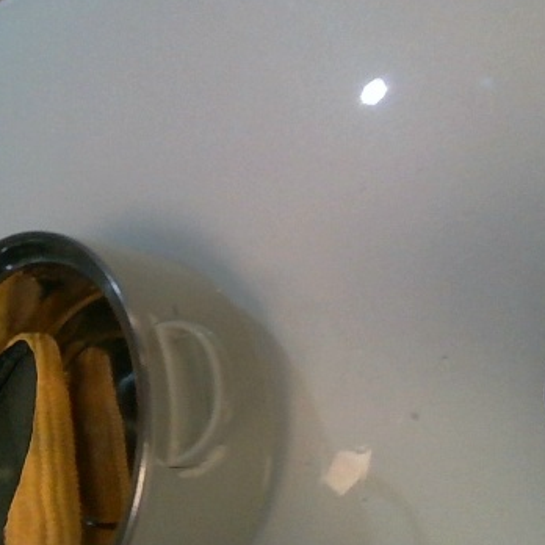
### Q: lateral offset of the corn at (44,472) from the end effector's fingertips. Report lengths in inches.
left 5 in

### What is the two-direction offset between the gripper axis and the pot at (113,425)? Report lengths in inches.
left 4 in and down 10 in

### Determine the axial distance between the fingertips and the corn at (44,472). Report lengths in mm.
roughly 170 mm

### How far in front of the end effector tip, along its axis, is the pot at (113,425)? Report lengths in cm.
roughly 22 cm

